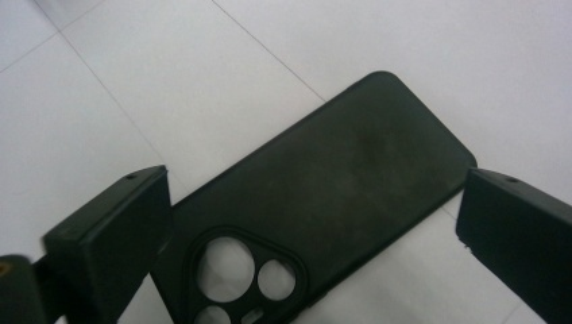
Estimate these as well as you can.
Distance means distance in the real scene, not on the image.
How far is it from point [113, 105] over to point [533, 254]? Answer in a sentence.

Point [113, 105] and point [533, 254] sit about 20.9cm from each other.

How far apart, point to point, are point [190, 103] and the black phone case near [337, 188]? Answer in a sentence.

A string stretched from point [190, 103] to the black phone case near [337, 188] would measure 10.2cm.

distance from camera to point [553, 184]? Answer in a sentence.

Point [553, 184] is at a depth of 14.7cm.

Estimate, in the real 3D scene, the distance from point [259, 255] to point [553, 184]. Answer in a sentence.

The real-world distance between point [259, 255] and point [553, 184] is approximately 15.1cm.

So how far is point [449, 165] from point [130, 85]? Answer in a sentence.

Between point [449, 165] and point [130, 85], the distance is 19.2cm.

how far away is the black phone case near [337, 188] from the camera in this shot
Answer in a sentence.

The distance from the camera to the black phone case near [337, 188] is 14.6cm.

